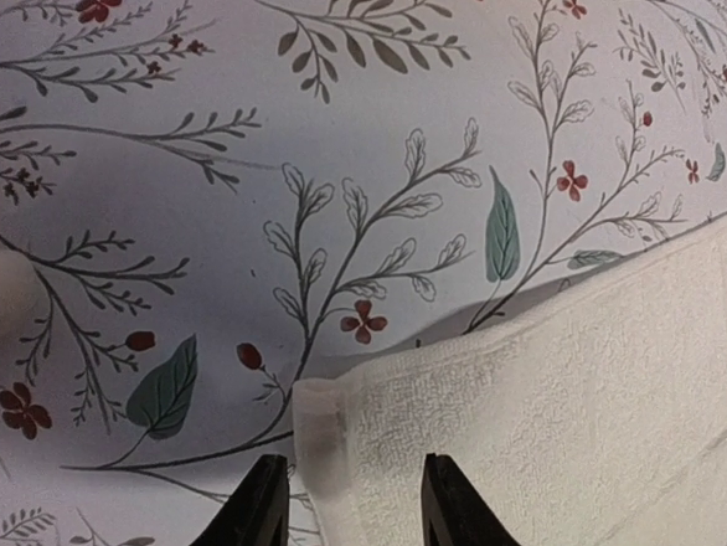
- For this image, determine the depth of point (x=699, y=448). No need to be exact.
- roughly 16 centimeters
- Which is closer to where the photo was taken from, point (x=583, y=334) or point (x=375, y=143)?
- point (x=375, y=143)
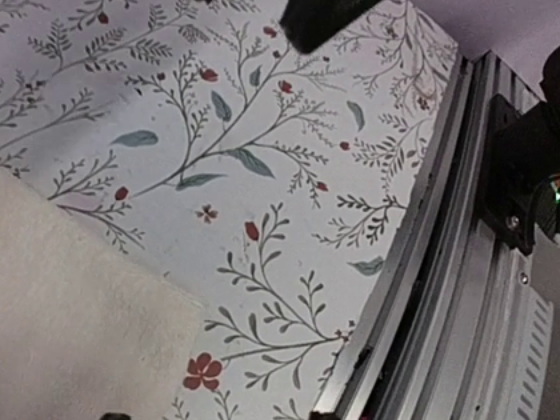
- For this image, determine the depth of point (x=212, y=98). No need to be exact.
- roughly 27 centimeters
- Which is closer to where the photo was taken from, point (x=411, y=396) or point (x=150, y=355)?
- point (x=150, y=355)
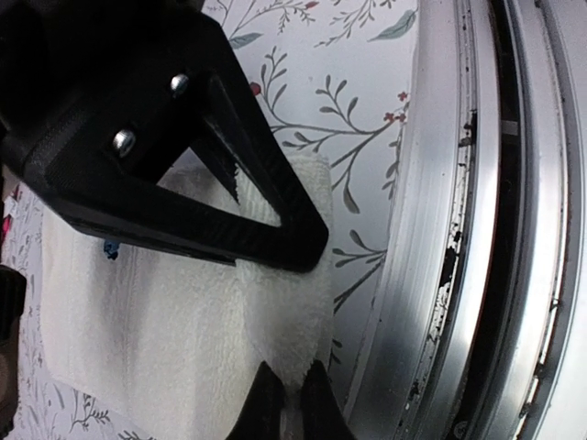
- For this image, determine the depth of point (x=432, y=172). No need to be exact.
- roughly 11 centimeters
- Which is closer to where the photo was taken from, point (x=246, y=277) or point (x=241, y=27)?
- point (x=246, y=277)
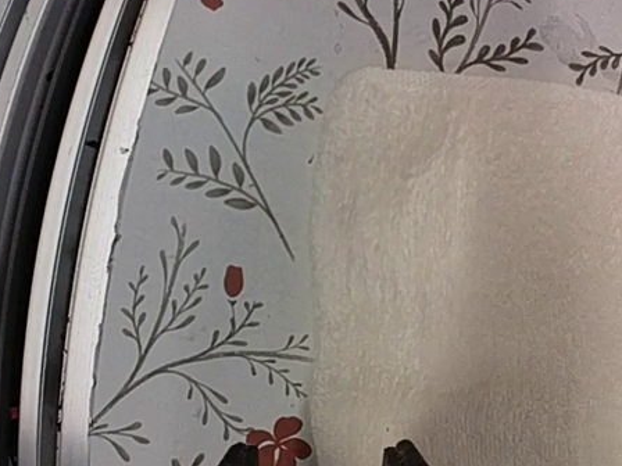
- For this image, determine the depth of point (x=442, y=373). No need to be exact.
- roughly 12 centimeters
